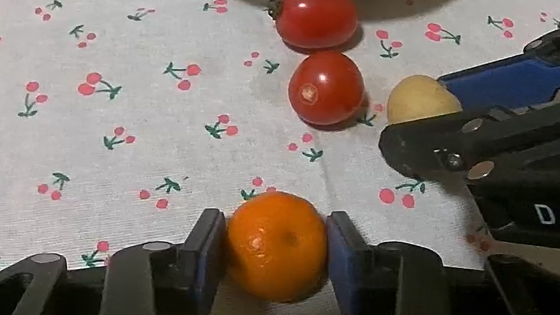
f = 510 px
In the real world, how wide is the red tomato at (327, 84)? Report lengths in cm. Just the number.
2.9
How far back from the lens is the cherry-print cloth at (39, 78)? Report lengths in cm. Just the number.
20.9
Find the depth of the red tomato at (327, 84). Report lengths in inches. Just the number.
7.4
